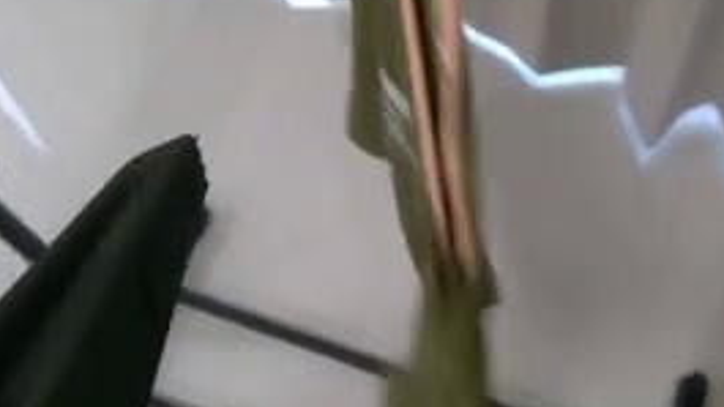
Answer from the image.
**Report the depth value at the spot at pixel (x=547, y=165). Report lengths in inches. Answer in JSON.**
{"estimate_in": 49.8}

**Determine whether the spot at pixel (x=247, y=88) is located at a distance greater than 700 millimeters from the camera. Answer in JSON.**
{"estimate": true}

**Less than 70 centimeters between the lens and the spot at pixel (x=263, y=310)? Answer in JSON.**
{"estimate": false}

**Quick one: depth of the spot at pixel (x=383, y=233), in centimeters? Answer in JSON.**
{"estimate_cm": 124.9}

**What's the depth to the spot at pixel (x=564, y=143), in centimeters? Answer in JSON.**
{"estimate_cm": 127.7}

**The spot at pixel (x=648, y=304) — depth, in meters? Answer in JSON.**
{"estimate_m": 1.167}

